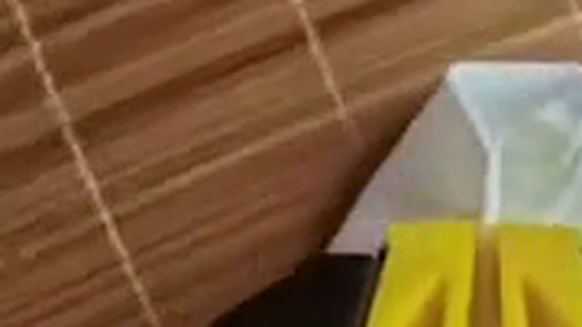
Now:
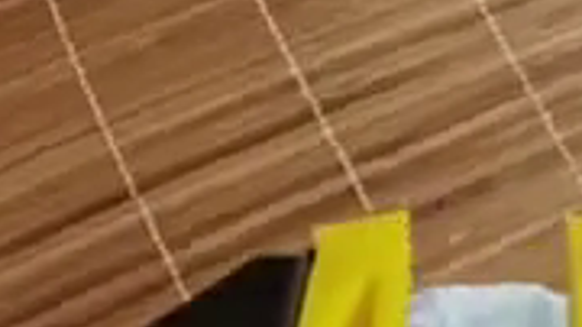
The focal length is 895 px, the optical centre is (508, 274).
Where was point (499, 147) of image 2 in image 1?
out of view
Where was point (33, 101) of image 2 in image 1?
out of view
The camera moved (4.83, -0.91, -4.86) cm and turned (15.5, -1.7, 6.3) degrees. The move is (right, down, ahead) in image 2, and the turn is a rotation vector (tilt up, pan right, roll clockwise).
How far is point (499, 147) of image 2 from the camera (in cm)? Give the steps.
In image 1: out of view, so can't triangulate
Depth by eye: about 28.3 cm
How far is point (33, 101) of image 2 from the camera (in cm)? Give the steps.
In image 1: out of view, so can't triangulate
Depth by eye: about 24.1 cm
